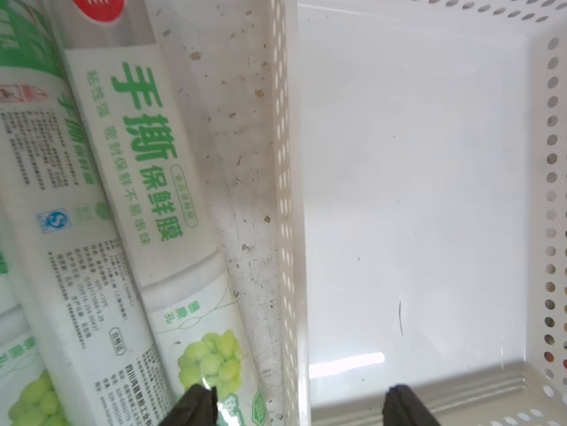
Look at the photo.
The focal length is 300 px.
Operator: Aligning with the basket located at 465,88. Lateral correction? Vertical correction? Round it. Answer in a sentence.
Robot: Aligning the claw with the basket located at 465,88 in the gripper frame takes 5 in right and 3 in up.
